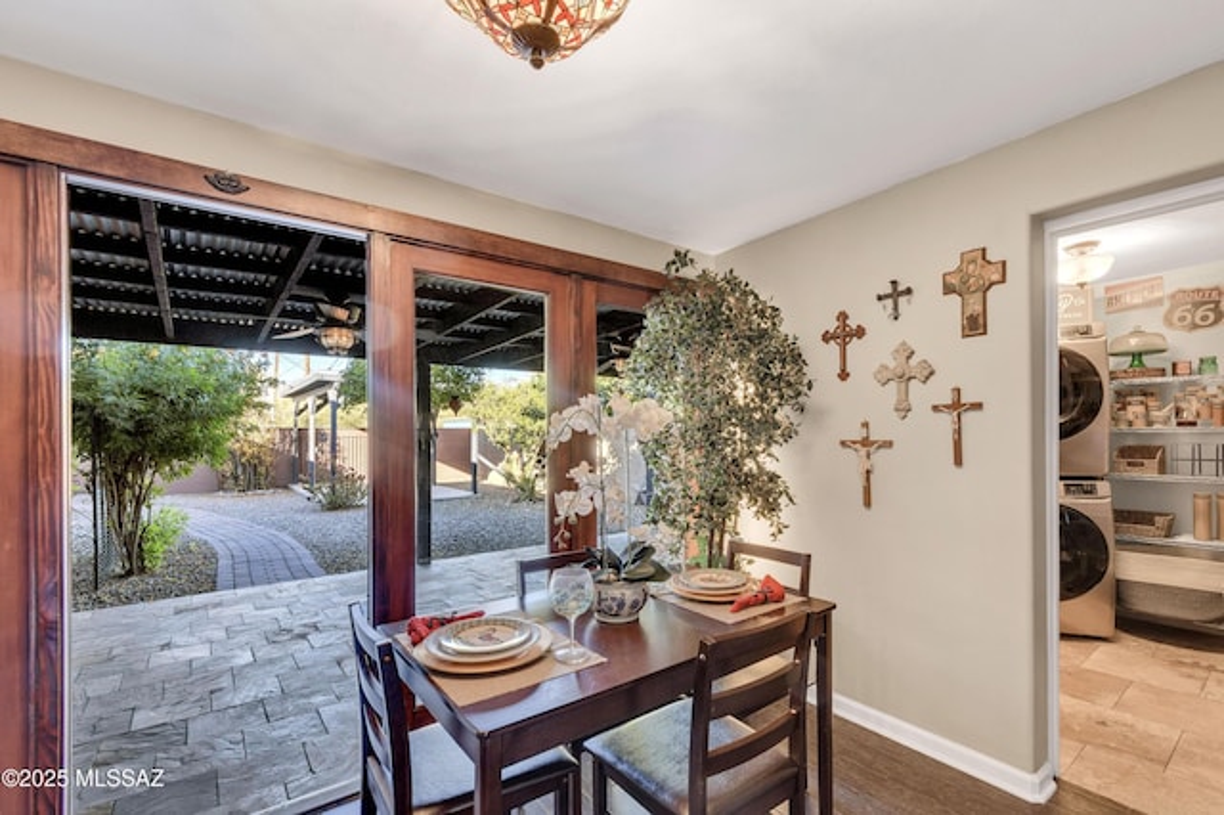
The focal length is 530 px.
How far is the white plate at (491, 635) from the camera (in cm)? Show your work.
Edge pixels: (436, 642), (534, 629)
Actual span ~ 28.7 cm
Apparent span = sqrt((534 - 436)**2 + (642 - 629)**2) = 99 px
Depth = focal length * actual span / apparent span = 530 * 28.7 / 99 = 153.6 cm
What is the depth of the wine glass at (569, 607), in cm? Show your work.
Edge pixels: (571, 565), (571, 665)
Actual span ~ 30.2 cm
Apparent span = 665 - 565 = 100 px
Depth = focal length * actual span / apparent span = 530 * 30.2 / 100 = 160.1 cm
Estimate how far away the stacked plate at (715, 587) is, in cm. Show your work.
Edge pixels: (668, 585), (751, 585)
Actual span ~ 31.8 cm
Apparent span = 751 - 668 = 83 px
Depth = focal length * actual span / apparent span = 530 * 31.8 / 83 = 203.1 cm
